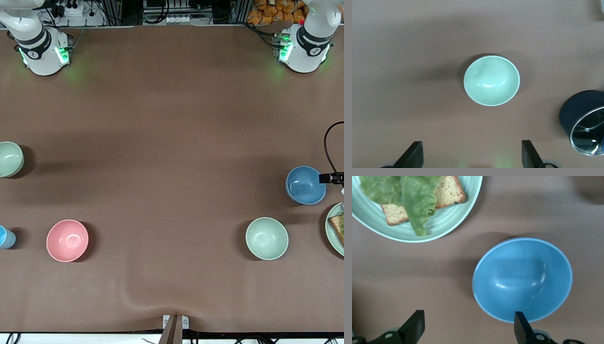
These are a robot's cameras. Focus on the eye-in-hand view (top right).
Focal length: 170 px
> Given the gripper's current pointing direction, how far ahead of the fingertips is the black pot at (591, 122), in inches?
11.5 inches.
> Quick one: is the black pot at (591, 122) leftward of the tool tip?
No.
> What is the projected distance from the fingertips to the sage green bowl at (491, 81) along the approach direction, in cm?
29.4 centimetres.
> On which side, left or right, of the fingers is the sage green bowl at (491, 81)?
Right.
